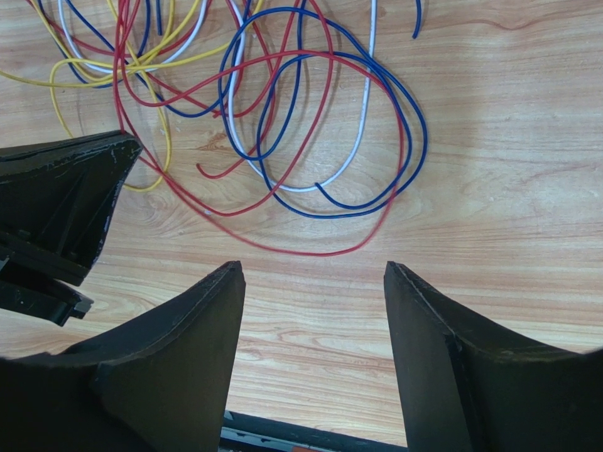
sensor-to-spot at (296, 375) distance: 277 mm.
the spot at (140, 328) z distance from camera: 87 mm.
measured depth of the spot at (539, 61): 171 mm.
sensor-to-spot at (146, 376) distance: 67 mm.
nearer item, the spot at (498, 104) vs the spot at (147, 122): The spot at (498, 104).
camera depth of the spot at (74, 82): 261 mm.
